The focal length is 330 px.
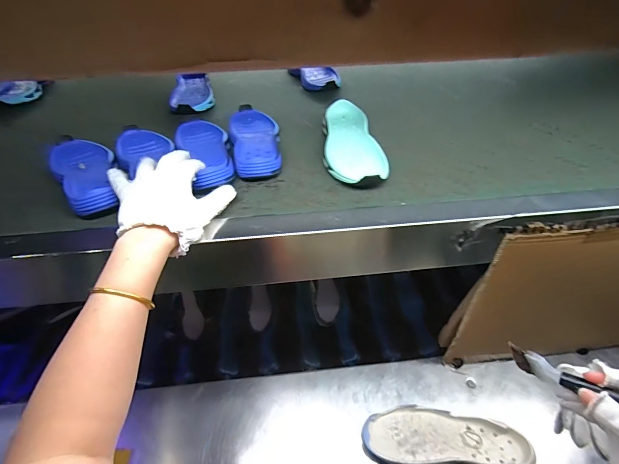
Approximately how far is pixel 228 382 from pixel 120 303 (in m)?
0.459

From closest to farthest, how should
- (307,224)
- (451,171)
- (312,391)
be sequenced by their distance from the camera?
(307,224), (451,171), (312,391)

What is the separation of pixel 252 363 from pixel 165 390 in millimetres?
189

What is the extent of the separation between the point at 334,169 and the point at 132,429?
613 millimetres

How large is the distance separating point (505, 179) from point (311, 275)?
1.641 feet

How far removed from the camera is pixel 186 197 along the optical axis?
15.85 inches

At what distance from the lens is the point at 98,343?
28.2 cm

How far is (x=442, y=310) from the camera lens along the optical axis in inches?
35.31

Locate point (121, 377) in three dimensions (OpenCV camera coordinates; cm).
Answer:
(-16.6, 12.9, 29.0)

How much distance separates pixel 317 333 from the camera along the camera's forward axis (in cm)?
82.0

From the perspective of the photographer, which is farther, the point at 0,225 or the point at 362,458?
the point at 362,458

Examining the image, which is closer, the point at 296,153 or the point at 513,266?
the point at 296,153

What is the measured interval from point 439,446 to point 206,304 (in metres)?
0.606

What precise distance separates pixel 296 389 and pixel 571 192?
0.588 metres

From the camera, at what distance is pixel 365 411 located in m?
0.651

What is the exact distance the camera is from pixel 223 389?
26.71 inches

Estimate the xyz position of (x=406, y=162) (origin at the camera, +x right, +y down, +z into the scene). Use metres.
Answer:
(0.154, -0.110, 0.519)

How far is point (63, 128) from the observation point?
2.197 ft

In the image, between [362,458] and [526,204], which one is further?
[362,458]

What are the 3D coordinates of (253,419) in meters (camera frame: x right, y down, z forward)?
(-0.109, 0.367, 0.638)

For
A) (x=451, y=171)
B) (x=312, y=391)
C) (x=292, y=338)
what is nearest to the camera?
(x=451, y=171)

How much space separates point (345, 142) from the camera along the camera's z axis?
19.72 inches

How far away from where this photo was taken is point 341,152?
0.482m
